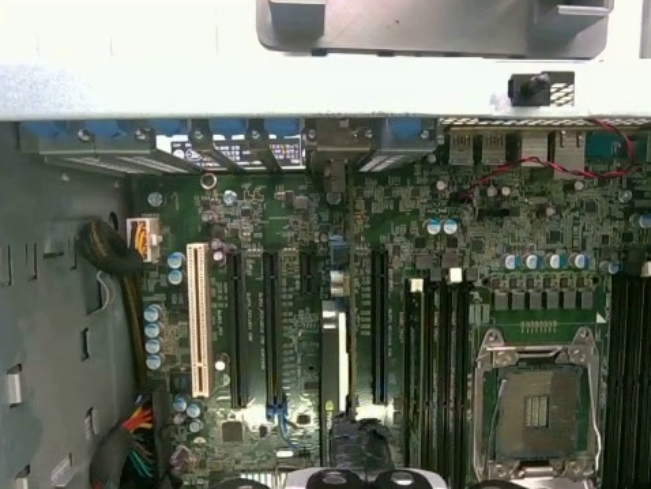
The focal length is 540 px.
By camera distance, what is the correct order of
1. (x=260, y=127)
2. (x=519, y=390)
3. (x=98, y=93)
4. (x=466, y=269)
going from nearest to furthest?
1. (x=98, y=93)
2. (x=260, y=127)
3. (x=466, y=269)
4. (x=519, y=390)

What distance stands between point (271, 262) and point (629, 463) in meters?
0.25

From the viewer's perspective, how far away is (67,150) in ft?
0.64

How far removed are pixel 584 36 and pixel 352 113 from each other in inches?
9.34

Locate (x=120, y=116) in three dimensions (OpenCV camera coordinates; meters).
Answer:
(-0.058, -0.036, 0.155)

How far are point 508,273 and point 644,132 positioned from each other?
103 mm

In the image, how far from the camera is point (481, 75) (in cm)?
15.7

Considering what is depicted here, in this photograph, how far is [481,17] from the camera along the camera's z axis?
1.043ft

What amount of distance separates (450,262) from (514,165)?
6.4 cm

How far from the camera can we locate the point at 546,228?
1.020ft

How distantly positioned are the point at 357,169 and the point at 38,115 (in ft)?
0.55

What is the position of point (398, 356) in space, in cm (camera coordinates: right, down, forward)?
(4.3, 6.5, 31.1)

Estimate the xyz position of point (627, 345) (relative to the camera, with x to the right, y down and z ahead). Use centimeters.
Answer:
(18.1, 6.0, 31.4)

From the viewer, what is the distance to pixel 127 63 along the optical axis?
5.98 inches

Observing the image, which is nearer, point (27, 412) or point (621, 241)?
point (27, 412)

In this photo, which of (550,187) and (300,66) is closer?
(300,66)

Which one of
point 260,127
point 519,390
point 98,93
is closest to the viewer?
point 98,93

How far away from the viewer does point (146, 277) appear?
1.001 feet

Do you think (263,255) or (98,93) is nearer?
(98,93)

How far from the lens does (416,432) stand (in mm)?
313

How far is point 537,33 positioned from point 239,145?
0.713ft

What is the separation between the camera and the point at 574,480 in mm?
313

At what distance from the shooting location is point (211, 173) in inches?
11.83
